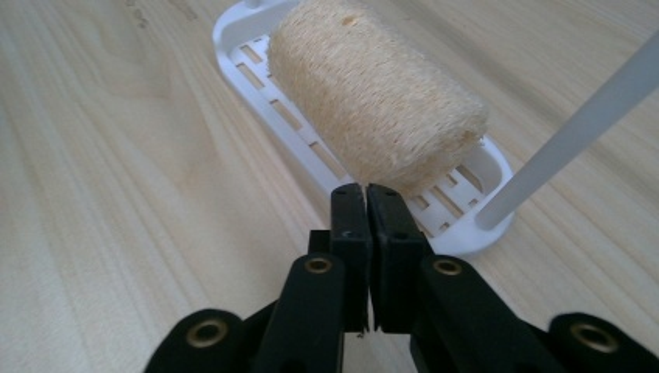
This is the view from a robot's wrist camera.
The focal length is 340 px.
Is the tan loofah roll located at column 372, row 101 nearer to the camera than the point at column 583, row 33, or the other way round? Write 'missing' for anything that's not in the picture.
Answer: The tan loofah roll located at column 372, row 101.
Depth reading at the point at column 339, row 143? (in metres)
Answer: 0.114 m.
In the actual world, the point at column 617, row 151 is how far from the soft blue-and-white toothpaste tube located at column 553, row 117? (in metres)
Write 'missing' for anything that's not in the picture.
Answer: missing
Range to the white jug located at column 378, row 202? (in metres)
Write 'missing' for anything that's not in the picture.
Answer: missing
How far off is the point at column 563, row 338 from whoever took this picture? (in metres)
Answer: 0.052 m.
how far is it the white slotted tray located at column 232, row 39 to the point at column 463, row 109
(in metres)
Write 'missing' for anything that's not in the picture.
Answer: 0.128 m.
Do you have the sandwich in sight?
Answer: No.
